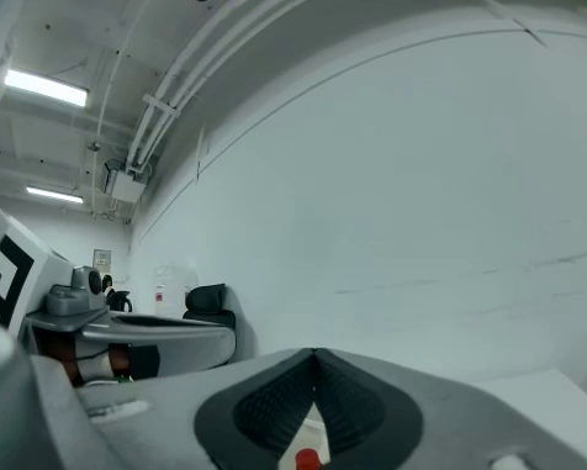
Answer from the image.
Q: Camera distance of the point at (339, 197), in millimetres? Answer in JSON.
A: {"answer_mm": 696}
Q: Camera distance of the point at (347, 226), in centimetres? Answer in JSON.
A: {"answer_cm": 65.5}
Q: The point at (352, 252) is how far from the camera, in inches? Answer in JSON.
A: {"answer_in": 24.6}
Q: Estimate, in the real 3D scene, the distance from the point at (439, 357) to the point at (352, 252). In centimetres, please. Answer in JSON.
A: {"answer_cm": 44.3}
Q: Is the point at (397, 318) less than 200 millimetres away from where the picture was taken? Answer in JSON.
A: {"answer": false}
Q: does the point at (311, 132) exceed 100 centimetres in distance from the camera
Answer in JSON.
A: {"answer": false}
